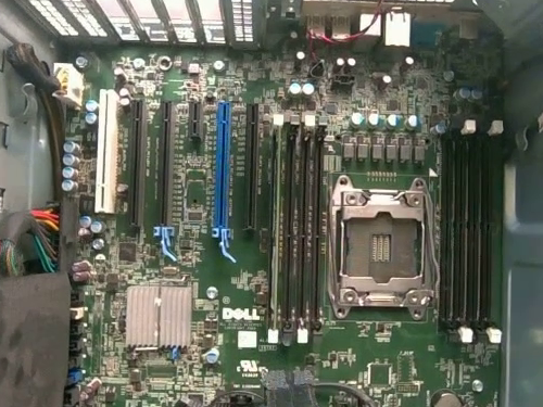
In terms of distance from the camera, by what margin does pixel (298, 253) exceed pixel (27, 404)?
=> Around 8.0 centimetres, I think.
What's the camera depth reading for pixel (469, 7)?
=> About 29.3 centimetres from the camera.
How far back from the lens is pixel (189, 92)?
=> I'd say 31.7 centimetres.
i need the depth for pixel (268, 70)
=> Roughly 32.0 centimetres.
